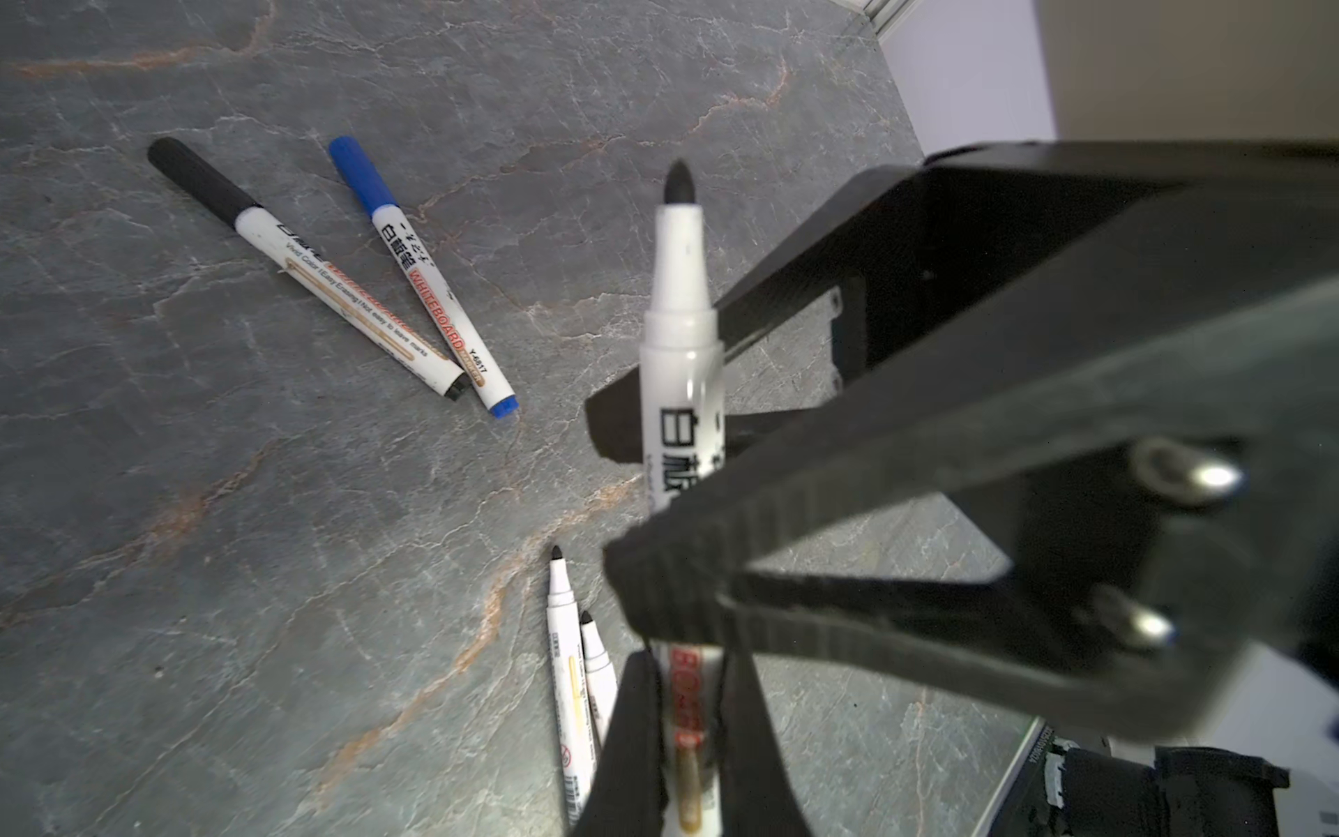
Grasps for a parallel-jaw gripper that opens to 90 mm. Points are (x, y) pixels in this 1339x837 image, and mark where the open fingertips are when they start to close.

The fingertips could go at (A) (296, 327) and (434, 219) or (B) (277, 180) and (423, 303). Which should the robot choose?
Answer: A

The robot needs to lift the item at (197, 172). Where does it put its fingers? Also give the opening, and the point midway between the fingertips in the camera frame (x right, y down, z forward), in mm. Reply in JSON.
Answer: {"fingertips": [[317, 334], [438, 234]], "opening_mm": 72, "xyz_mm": [-136, -56, 217]}

